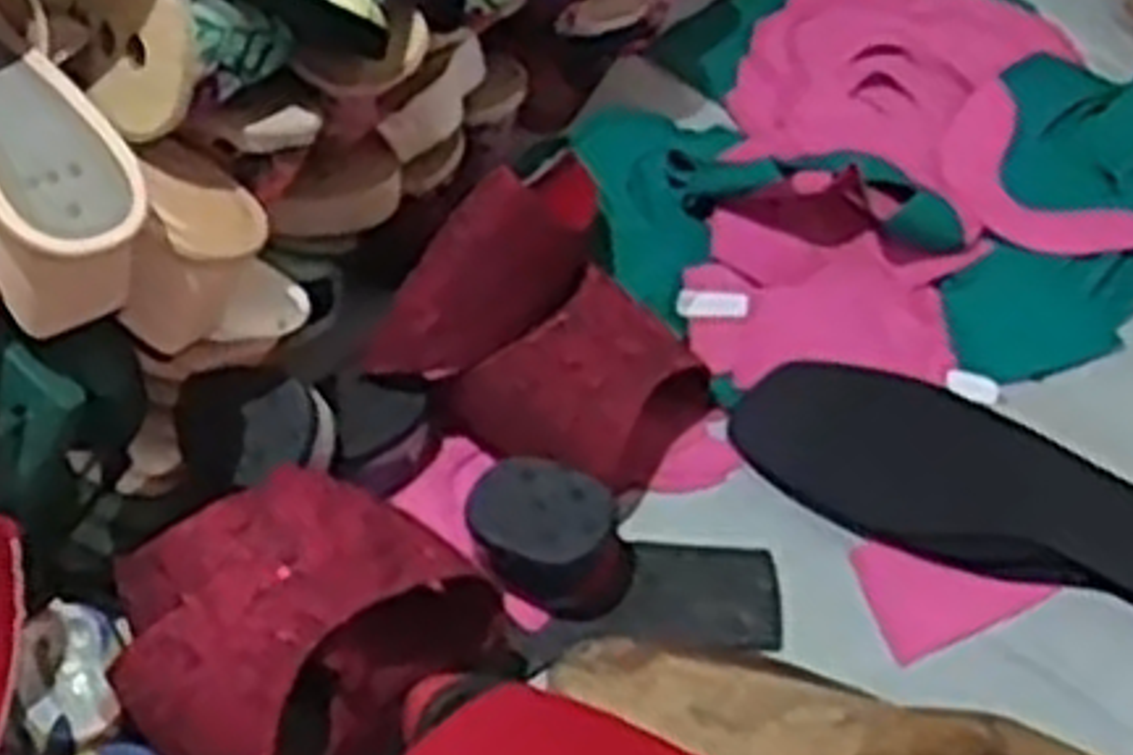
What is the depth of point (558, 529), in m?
0.653
